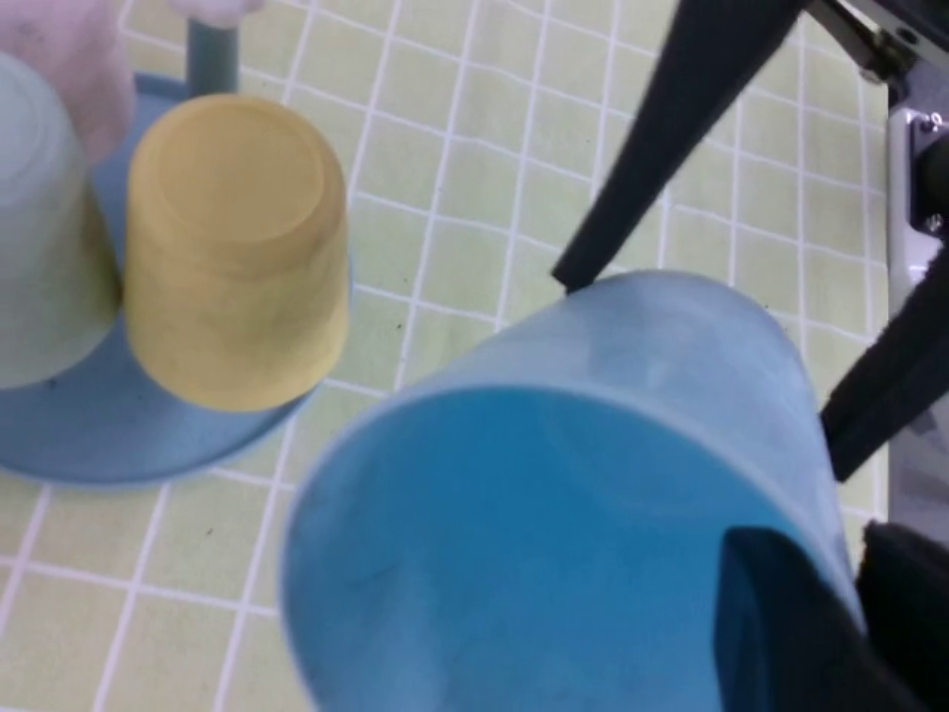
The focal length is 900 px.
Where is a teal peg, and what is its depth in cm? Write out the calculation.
Pixel: (212, 51)
Edges: (187, 58), (237, 58)
Size in pixels = 237 - 187 = 50 px
Real size ≈ 1.7 cm
Depth = focal length * real size / size in pixels = 900 * 1.7 / 50 = 30.6 cm
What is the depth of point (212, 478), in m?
0.38
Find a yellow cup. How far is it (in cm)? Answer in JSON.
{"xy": [239, 252], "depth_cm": 25.4}
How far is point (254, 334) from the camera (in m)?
0.28
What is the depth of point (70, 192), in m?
0.26
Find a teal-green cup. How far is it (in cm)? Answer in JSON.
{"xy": [45, 223], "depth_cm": 25.8}
